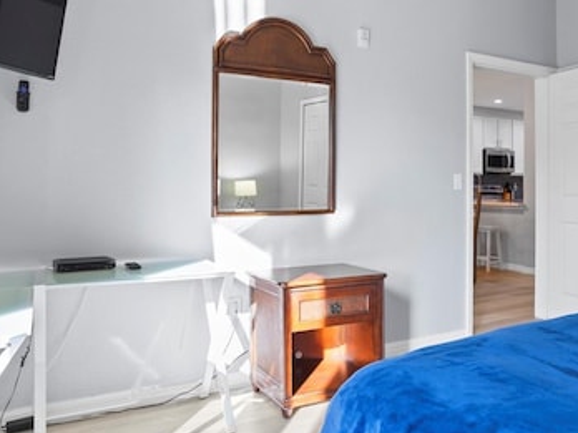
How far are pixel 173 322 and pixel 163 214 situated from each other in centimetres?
56

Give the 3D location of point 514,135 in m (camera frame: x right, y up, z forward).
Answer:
(4.03, 1.46, 9.85)

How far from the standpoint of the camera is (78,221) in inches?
110

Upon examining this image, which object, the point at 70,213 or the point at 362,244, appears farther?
the point at 362,244

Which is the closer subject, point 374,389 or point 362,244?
point 374,389

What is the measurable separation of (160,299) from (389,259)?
145 centimetres

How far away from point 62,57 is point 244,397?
190 cm

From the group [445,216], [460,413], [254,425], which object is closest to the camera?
[460,413]

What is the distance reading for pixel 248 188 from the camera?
3.16 metres

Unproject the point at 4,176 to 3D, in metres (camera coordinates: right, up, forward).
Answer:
(-1.25, 0.18, 2.67)

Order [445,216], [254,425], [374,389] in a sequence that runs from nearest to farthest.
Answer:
[374,389] < [254,425] < [445,216]

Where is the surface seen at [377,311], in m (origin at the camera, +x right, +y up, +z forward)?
(0.48, -0.50, 3.01)

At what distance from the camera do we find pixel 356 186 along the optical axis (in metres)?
3.50

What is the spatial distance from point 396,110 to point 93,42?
182cm

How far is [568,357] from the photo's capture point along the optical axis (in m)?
1.19

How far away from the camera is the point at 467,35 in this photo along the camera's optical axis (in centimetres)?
389

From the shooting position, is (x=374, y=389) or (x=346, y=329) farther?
(x=346, y=329)

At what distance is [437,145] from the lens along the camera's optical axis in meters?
3.78

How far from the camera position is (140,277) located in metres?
2.38

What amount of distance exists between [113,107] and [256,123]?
740 mm

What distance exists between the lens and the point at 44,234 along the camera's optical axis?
275 cm

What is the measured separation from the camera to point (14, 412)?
2.74 m

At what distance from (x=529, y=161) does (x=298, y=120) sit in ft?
20.3
